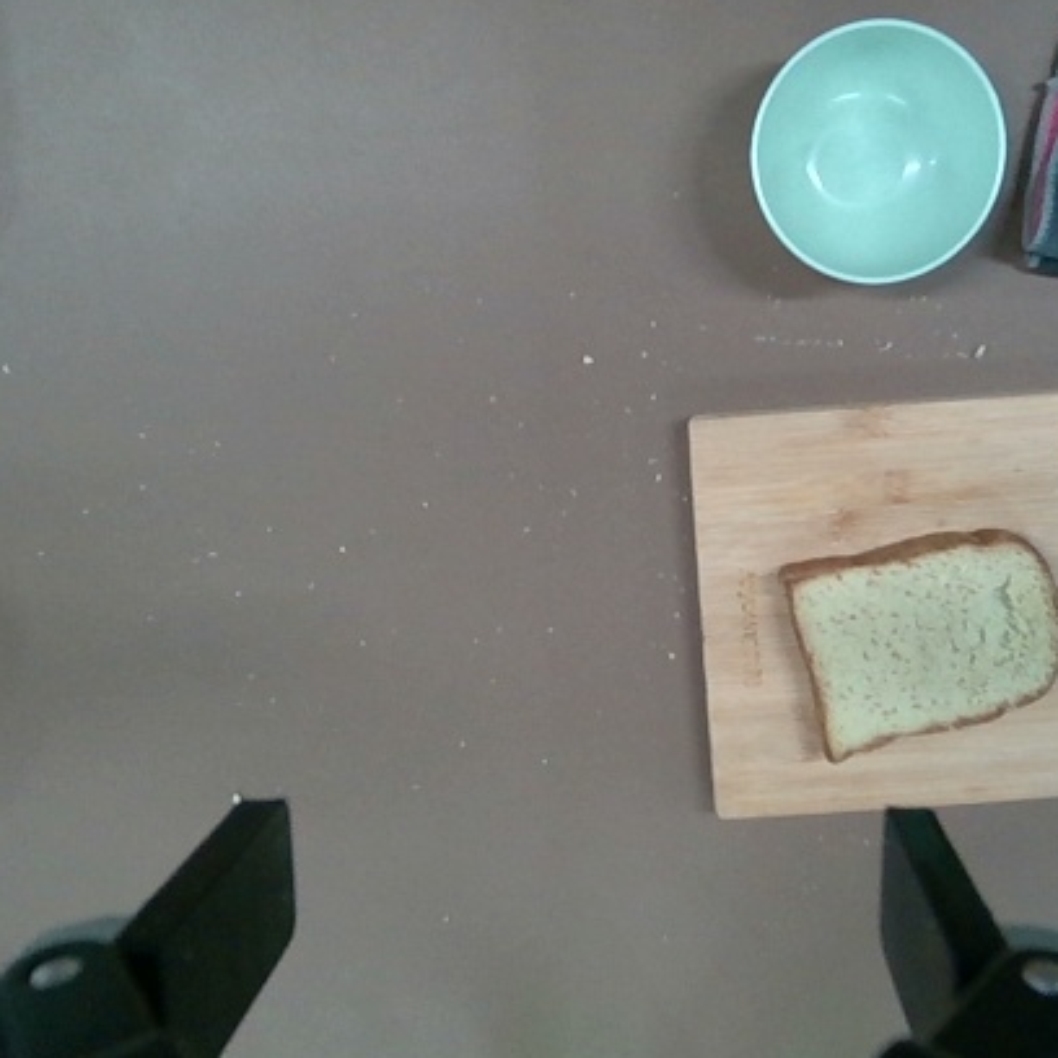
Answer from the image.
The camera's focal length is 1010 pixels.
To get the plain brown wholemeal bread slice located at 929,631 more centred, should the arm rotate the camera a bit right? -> yes
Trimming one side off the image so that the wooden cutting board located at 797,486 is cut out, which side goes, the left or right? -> right
